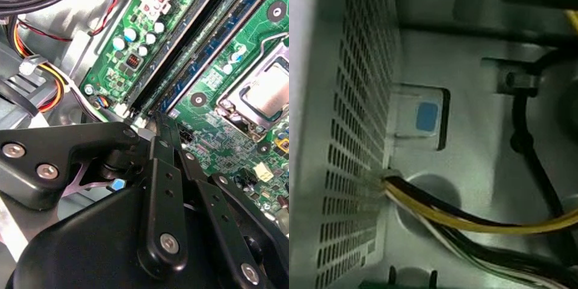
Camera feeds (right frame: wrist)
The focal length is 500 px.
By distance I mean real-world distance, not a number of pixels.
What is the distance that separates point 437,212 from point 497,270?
0.039 meters

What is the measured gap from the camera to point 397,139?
0.213 metres

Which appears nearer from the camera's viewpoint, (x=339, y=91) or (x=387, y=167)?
(x=339, y=91)

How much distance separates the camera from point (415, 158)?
212 millimetres

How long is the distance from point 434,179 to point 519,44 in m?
0.069

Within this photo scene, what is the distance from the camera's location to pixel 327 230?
0.082 metres

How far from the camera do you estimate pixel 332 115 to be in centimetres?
7.8

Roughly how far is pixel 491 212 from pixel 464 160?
0.025 m

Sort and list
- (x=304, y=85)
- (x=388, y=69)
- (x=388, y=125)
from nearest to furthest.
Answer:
(x=304, y=85) → (x=388, y=69) → (x=388, y=125)

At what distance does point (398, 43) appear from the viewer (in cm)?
19.3

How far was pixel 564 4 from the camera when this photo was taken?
0.066 m

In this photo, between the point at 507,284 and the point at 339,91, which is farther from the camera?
the point at 507,284

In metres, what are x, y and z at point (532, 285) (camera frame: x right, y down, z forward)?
(0.041, 0.058, 0.200)

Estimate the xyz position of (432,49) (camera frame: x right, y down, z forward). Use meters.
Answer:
(0.000, -0.041, 0.219)

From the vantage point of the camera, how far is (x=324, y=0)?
0.066 m

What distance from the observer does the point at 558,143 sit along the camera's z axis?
214 millimetres

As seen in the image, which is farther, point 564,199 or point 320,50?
point 564,199

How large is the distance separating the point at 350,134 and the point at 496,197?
0.123 meters

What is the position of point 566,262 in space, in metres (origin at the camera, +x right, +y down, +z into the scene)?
(0.056, 0.050, 0.205)

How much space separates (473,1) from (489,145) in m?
0.060

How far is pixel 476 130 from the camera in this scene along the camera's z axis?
0.704ft

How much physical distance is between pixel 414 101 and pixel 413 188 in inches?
1.80

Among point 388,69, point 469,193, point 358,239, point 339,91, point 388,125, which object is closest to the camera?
point 339,91
